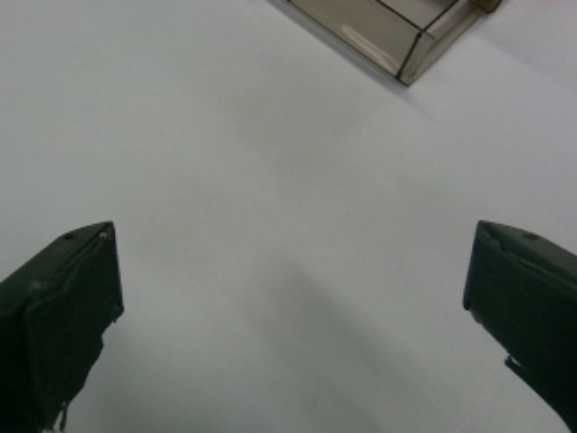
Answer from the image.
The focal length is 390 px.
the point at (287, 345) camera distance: 14.3 cm.
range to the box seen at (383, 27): 17.8 cm.
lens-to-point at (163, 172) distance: 16.4 cm.
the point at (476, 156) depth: 18.3 cm.
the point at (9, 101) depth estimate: 16.9 cm.
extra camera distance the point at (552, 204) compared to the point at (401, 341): 3.0 cm.
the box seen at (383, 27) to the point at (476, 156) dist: 7.1 cm.
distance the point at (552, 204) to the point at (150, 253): 17.1 cm.
